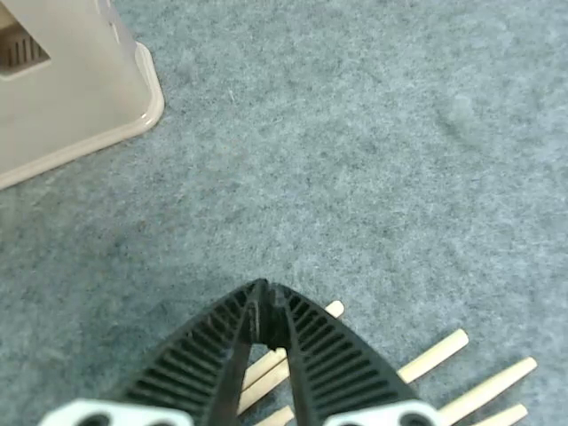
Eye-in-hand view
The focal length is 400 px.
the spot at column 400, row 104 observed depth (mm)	198
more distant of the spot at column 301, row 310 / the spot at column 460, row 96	spot at column 460, row 96
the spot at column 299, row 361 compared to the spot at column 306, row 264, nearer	spot at column 299, row 361
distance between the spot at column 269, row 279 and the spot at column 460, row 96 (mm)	127
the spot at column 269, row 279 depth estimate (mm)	168
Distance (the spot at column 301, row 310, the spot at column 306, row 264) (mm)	57
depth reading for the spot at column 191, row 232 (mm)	182
